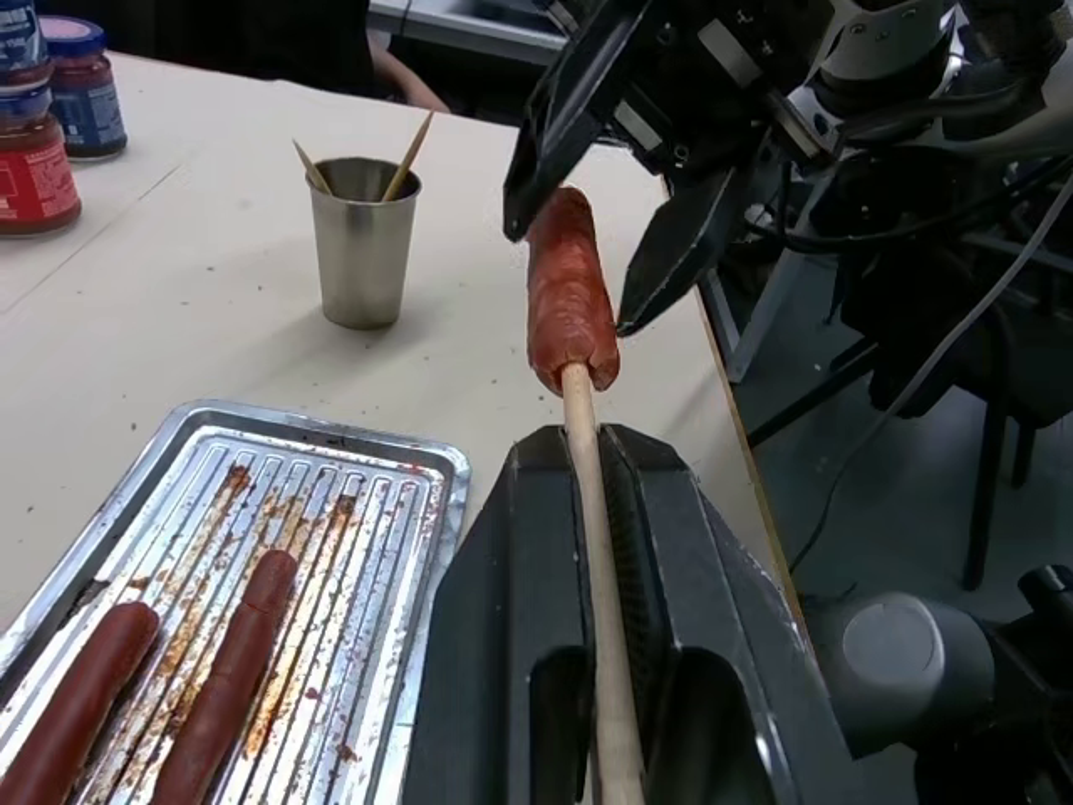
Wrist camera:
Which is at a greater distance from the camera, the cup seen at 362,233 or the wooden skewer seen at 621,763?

The cup lies farther out.

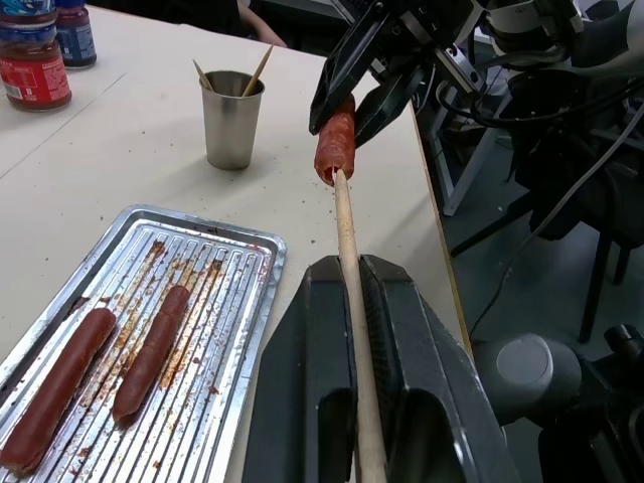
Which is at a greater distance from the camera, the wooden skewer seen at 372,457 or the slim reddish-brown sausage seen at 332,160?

The slim reddish-brown sausage lies farther out.

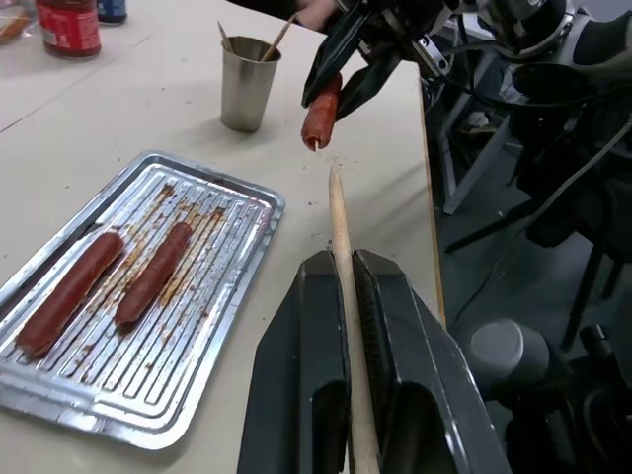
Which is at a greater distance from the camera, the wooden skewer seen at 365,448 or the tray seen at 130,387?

The tray lies farther out.

